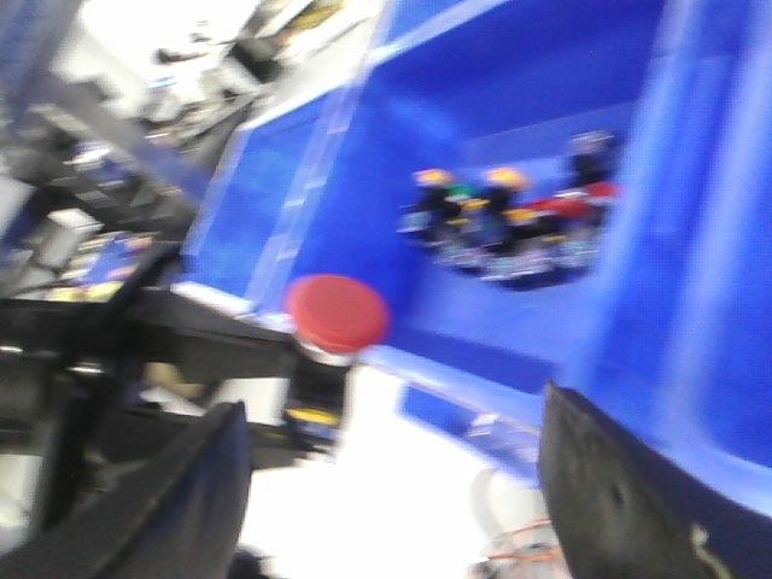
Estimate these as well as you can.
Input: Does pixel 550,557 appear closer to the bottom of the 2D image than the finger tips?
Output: Yes.
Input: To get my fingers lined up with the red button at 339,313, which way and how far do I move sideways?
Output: 1.9 cm to the left.
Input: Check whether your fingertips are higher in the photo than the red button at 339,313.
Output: No.
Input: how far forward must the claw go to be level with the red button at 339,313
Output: Approximately 9.9 cm.
